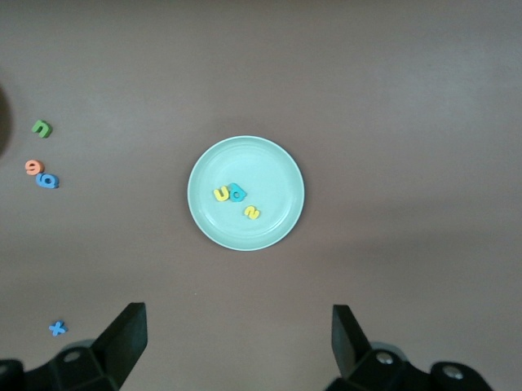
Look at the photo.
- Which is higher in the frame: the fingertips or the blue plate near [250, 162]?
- The blue plate near [250, 162].
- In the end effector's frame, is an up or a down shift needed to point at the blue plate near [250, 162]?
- Up.
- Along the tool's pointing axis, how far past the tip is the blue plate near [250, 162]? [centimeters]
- Roughly 39.5 centimeters.
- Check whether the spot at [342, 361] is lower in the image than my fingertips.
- Yep.
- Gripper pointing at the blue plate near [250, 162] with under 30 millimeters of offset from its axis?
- Nope.
